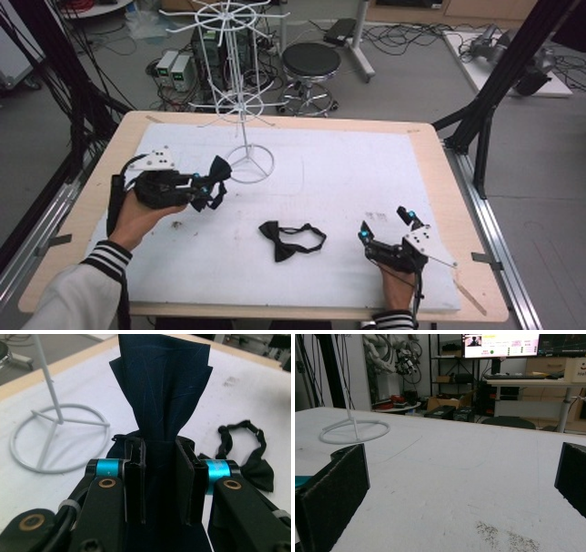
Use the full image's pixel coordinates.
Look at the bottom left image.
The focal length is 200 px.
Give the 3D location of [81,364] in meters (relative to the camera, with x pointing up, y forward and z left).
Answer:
(0.172, 0.426, 0.140)

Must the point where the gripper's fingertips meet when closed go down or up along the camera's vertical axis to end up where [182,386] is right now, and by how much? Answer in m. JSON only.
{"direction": "up", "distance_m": 0.035}

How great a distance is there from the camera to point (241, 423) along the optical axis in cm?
32.6

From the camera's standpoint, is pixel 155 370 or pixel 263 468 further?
pixel 263 468

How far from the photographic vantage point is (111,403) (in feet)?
1.131

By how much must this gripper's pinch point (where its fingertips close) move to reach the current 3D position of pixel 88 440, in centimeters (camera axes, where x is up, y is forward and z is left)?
(1.1, 17.0, 8.8)

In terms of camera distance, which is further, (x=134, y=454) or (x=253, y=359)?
(x=253, y=359)

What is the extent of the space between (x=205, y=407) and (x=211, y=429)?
0.060 metres

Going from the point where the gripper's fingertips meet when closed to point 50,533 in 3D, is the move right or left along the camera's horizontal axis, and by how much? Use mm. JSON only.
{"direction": "left", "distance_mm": 32}

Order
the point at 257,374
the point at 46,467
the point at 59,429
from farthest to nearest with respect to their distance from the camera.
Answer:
the point at 257,374 > the point at 59,429 > the point at 46,467

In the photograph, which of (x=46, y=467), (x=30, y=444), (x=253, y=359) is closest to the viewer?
(x=46, y=467)

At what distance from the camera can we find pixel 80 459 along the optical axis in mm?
260

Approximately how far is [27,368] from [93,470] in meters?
1.831

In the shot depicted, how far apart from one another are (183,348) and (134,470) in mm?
62

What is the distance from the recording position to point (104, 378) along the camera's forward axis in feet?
1.304

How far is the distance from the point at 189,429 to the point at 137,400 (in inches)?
9.36

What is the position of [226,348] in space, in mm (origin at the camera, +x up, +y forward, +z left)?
(282, 590, -239)

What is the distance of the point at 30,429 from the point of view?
0.286m

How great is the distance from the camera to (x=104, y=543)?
0.153 feet

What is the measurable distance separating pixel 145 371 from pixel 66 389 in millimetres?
315

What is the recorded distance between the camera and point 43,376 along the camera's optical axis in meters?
0.413

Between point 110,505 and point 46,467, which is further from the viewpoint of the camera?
point 46,467

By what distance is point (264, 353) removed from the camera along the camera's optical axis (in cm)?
209.9

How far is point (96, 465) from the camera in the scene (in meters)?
0.085

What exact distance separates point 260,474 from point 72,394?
1.057 feet

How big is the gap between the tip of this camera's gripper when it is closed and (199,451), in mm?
190

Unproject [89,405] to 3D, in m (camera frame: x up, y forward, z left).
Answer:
(0.065, 0.337, 0.097)
